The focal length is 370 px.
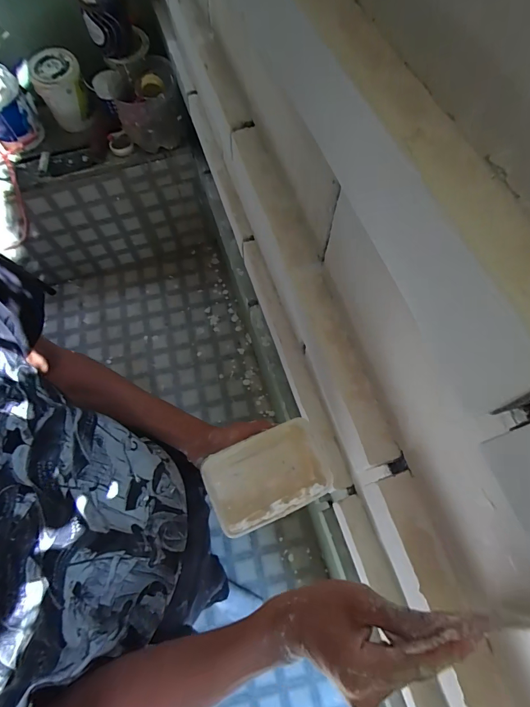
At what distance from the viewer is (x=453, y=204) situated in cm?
21.0

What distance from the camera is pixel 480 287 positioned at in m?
0.18

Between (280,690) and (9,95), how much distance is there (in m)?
2.17

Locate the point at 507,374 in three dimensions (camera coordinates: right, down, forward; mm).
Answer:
(122, 11, 186)

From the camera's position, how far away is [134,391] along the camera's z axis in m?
0.53

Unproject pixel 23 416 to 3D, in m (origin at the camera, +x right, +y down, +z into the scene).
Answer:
(-0.184, 0.048, 0.277)

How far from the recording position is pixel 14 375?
0.936 ft

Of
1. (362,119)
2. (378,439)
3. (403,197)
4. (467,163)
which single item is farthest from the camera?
(378,439)

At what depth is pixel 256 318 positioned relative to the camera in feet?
3.81

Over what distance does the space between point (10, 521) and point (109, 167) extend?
146.0 centimetres

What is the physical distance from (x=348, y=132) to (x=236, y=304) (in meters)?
1.53

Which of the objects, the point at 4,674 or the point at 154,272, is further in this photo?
the point at 154,272

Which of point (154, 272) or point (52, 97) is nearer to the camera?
point (52, 97)

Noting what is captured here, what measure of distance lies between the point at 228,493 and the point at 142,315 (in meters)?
1.35

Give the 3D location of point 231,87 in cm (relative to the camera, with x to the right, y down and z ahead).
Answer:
(-6.0, -47.6, 66.7)

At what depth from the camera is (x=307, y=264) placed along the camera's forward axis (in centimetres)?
53.8

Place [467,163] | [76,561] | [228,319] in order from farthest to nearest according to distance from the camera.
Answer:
[228,319] → [76,561] → [467,163]

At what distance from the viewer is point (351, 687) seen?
23.8cm

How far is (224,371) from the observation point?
5.440ft

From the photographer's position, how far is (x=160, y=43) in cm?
127.2

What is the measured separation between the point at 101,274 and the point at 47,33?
88.5cm

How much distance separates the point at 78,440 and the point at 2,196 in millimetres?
1410
